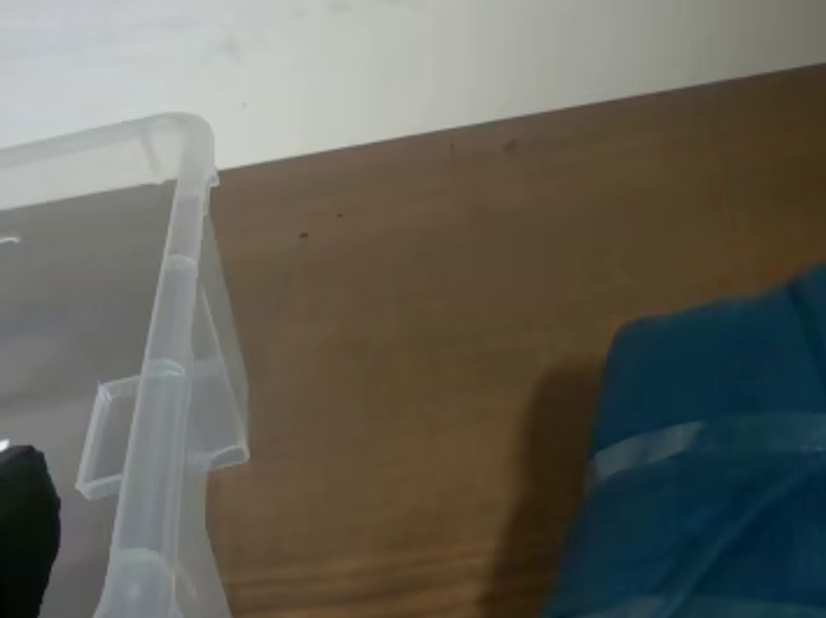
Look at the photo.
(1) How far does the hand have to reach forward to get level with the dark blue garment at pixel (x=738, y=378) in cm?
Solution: 12.5
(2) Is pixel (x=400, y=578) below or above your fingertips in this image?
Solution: below
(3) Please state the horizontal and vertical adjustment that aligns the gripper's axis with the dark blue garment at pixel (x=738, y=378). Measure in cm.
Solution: 10.3 to the right, 7.8 down
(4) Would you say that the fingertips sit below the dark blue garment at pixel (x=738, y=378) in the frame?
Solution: yes
